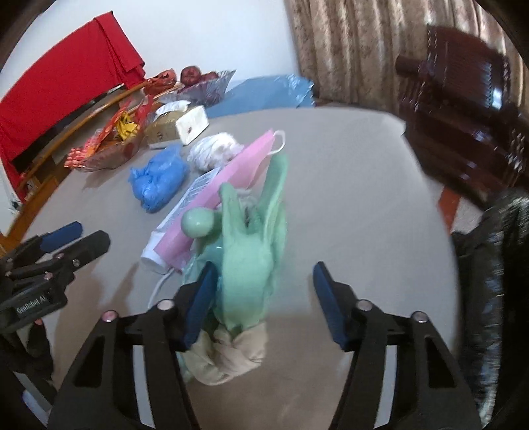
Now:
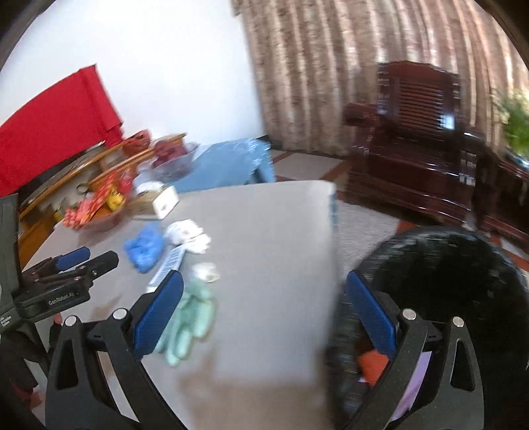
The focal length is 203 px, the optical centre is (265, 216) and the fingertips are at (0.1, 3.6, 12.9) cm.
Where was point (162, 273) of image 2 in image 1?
[179, 210]
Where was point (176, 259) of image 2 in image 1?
[202, 190]
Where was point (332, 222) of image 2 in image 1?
[415, 159]
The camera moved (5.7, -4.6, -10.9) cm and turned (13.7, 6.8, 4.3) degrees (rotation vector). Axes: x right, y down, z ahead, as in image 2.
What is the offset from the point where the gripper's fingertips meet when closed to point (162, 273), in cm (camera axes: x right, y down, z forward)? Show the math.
In image 1: (179, 210)
Lens distortion: too large to triangulate
Estimated depth ≈ 29.4 cm
Right of the camera ≈ -17.0 cm
Down from the camera ≈ 9.3 cm
Offset = (right, down, depth) - fingertips = (-17.0, 9.3, 29.4) - (0.1, 3.6, 12.9) = (-17.1, 5.7, 16.5) cm
Would closing now pinch that exact spot? no
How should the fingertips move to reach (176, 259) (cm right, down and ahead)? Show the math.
In image 1: (202, 190)
Lens distortion: too large to triangulate
Estimated depth ≈ 31.1 cm
Right of the camera ≈ -15.0 cm
Down from the camera ≈ 7.2 cm
Offset = (right, down, depth) - fingertips = (-15.0, 7.2, 31.1) - (0.1, 3.6, 12.9) = (-15.1, 3.6, 18.2) cm
Would closing now pinch that exact spot? no
